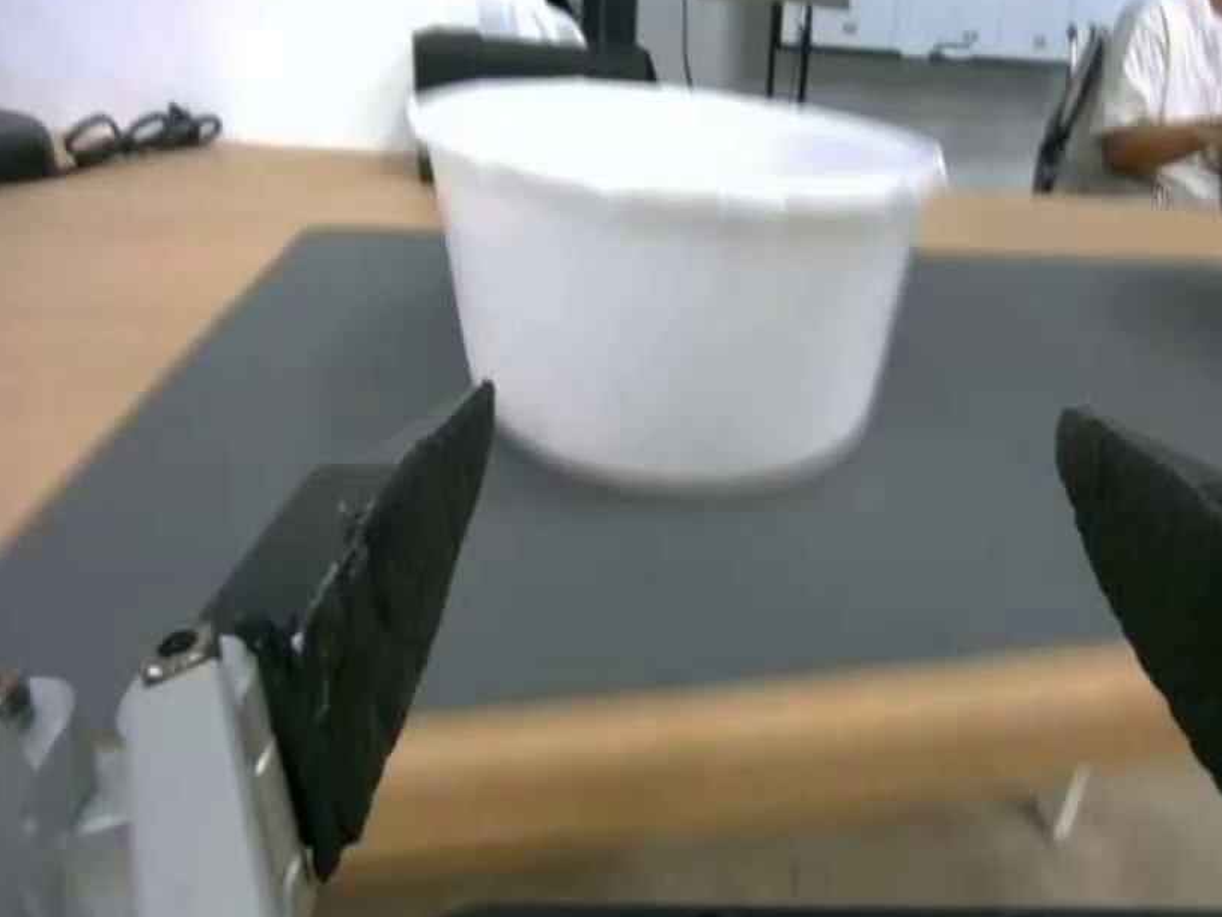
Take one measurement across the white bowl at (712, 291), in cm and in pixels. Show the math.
Actual size: about 18.5 cm
Endpoints: (451, 271), (895, 306)
Size in pixels = sqrt((895 - 451)^2 + (306 - 271)^2) = 445 px
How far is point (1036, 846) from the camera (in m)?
1.185
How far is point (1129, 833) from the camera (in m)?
1.225
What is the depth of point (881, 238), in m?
0.288
